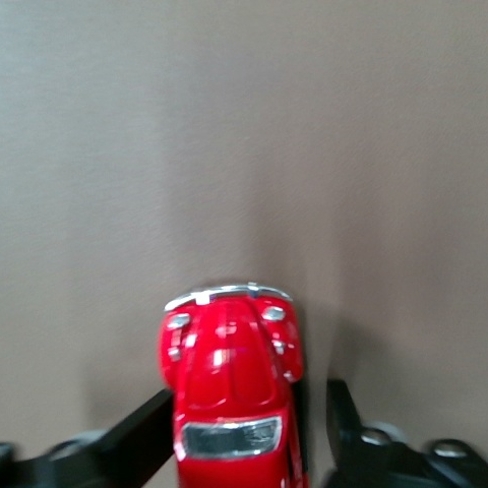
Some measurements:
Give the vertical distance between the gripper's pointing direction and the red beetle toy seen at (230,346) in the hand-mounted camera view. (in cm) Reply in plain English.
Looks like 3.4 centimetres up.

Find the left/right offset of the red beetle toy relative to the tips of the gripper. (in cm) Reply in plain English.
Around 0.5 centimetres to the left.

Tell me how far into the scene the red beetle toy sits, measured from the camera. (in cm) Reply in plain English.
Maybe 12.8 centimetres.

